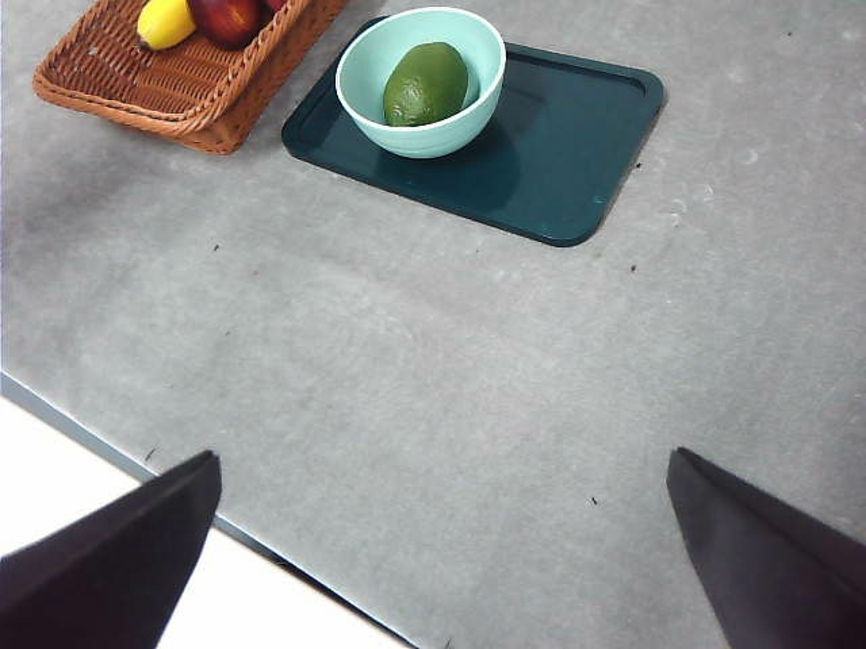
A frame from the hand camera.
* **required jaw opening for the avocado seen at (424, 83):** 0.06 meters.
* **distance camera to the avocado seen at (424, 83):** 0.42 meters.
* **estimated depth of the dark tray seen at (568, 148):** 0.45 meters.
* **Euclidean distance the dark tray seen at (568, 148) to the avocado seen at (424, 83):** 0.11 meters.
